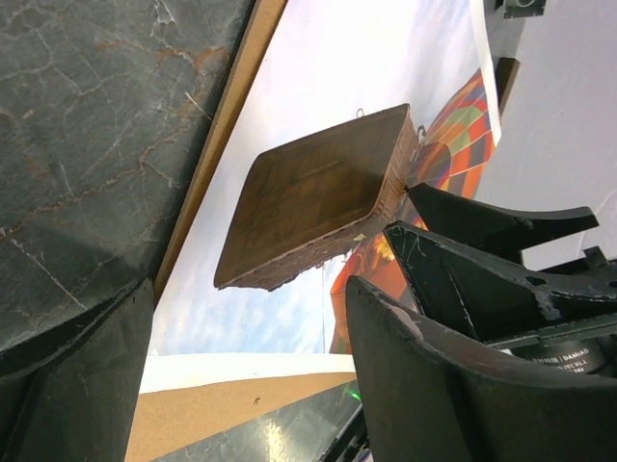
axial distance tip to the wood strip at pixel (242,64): 62 mm
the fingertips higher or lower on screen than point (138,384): higher
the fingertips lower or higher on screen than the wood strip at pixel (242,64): lower
